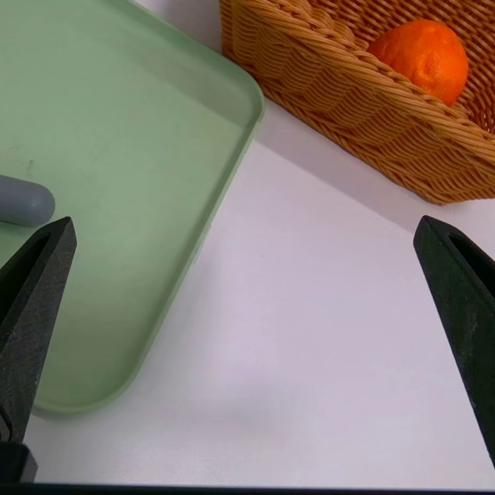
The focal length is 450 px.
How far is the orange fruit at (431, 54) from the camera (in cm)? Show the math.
Real size: about 6.2 cm
Edges: (393, 29), (466, 78)
Size in pixels = sqrt((466 - 393)^2 + (78 - 29)^2) = 88 px
Depth = focal length * real size / size in pixels = 450 * 6.2 / 88 = 31.7 cm
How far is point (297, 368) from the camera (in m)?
0.265
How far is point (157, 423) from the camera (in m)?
0.226
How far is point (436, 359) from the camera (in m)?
0.302
